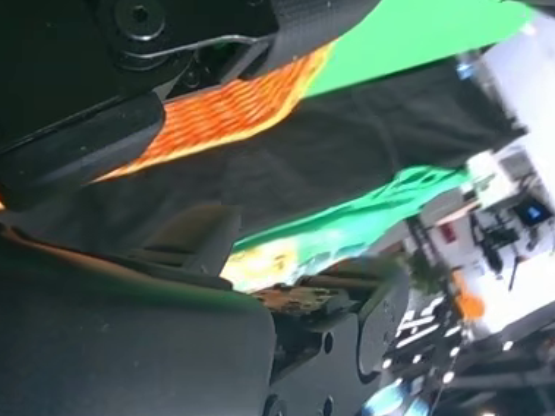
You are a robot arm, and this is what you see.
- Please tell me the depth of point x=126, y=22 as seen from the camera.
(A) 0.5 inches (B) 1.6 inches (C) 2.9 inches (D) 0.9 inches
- C
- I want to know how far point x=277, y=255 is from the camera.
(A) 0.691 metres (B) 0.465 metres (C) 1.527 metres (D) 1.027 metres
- D
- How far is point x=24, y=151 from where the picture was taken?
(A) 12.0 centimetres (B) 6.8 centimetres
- B
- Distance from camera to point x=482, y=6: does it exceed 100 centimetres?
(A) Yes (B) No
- B
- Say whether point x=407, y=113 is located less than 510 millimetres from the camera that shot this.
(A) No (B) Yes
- A
